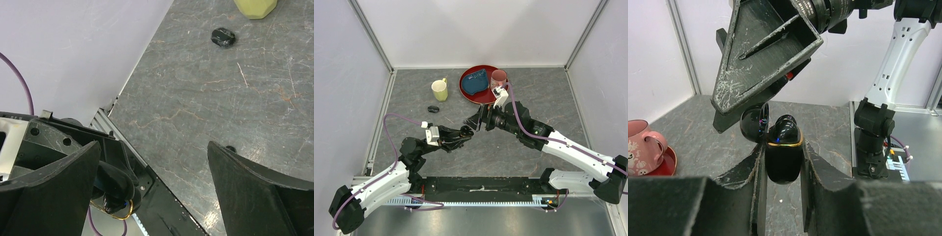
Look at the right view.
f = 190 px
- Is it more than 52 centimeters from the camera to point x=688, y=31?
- yes
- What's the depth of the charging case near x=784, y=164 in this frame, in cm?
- Around 11.3 centimeters.
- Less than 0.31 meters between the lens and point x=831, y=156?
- no
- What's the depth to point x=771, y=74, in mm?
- About 121 millimeters from the camera.
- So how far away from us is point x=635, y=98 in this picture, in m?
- Its depth is about 0.670 meters.
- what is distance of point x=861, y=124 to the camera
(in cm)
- Looks like 47.2 centimeters.
